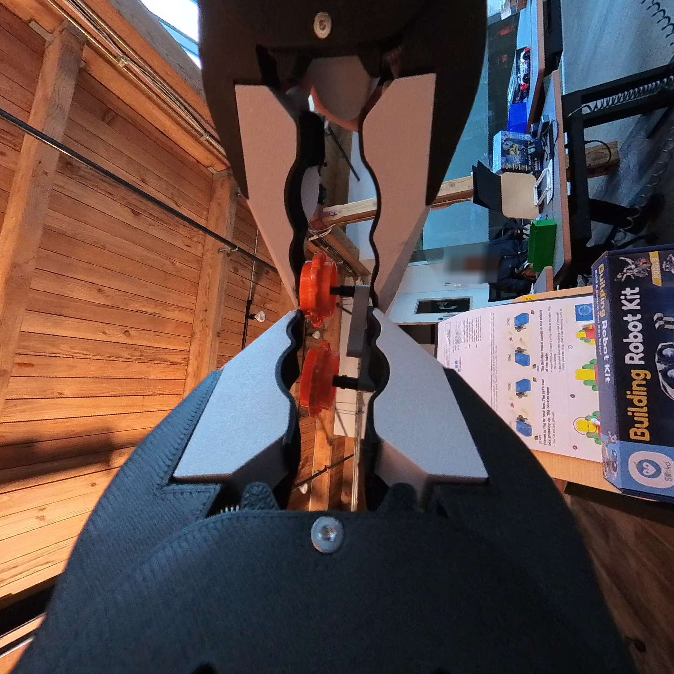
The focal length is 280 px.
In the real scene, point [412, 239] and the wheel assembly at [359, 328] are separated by 4.7 cm, point to point.
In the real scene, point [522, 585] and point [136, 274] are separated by 271.5 cm, point to point.
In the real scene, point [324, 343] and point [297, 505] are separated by 471.9 cm, point to point.
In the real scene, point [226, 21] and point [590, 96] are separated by 278.2 cm, point to point.
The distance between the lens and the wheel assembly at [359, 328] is 14.0 cm.
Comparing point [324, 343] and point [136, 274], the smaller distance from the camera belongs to point [324, 343].
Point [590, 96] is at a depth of 180.9 cm.
